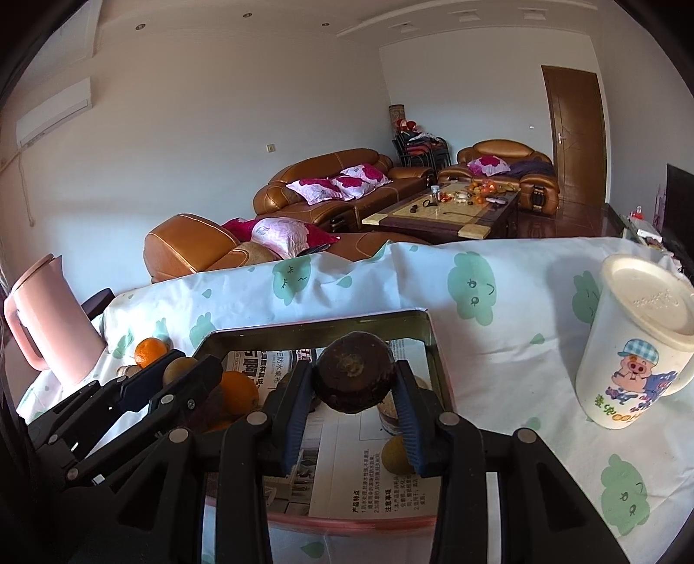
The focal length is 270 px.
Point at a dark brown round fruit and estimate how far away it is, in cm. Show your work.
Position in the image: (355, 368)
Edges: (330, 407), (379, 338)
Span in pixels = √((379 - 330)² + (407 - 338)²) = 85 px
Real span ≈ 3.8 cm
Depth = focal length × real span / span in pixels = 270 × 3.8 / 85 = 12.1 cm
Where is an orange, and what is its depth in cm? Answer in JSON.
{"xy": [150, 349], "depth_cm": 25.6}
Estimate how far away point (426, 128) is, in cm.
357.5
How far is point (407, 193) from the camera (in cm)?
279.2
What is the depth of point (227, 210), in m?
2.311
